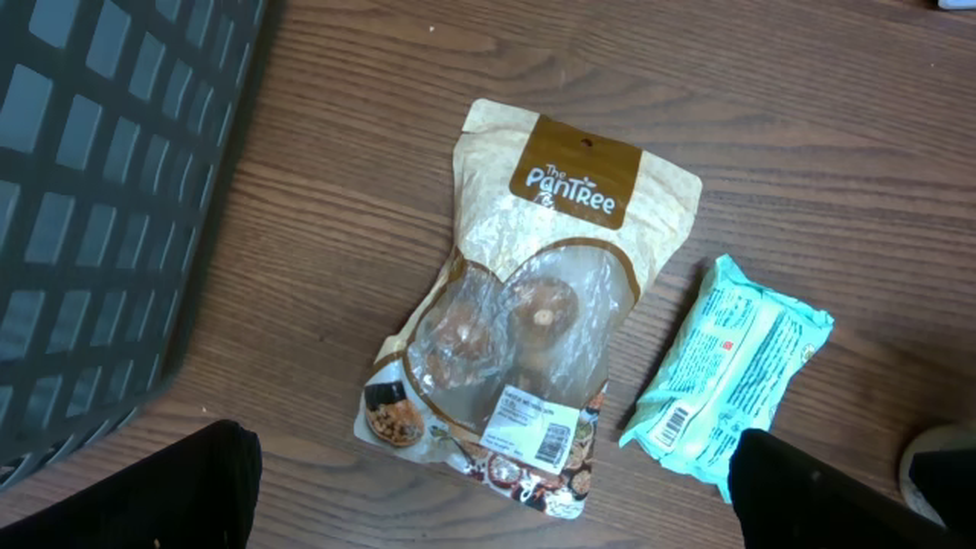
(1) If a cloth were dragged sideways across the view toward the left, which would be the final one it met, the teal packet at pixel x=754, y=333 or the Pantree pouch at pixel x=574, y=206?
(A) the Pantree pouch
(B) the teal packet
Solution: A
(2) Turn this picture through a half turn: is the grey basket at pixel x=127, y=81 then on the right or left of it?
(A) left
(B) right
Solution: B
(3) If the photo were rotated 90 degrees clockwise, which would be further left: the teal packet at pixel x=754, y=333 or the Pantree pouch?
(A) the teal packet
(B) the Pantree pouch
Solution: A
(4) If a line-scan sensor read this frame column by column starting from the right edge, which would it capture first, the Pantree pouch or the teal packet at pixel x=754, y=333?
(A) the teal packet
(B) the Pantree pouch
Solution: A
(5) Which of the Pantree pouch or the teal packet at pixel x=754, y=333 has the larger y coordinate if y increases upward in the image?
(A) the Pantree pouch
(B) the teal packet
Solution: A
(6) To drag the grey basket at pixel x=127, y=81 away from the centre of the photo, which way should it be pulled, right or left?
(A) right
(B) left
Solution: B
